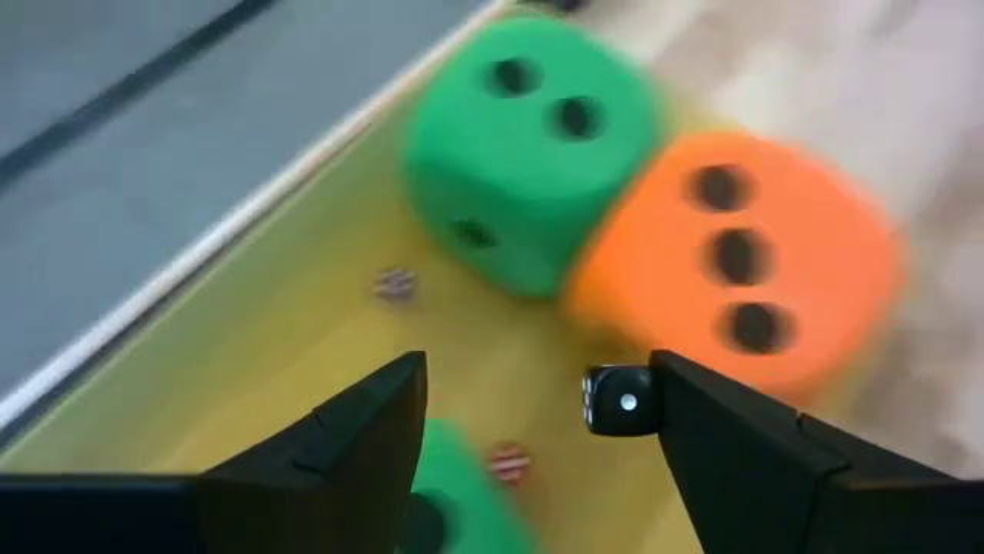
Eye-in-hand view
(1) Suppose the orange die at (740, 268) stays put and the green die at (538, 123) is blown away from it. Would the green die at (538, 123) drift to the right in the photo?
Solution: no
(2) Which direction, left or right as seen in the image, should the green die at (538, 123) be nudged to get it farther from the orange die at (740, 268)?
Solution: left
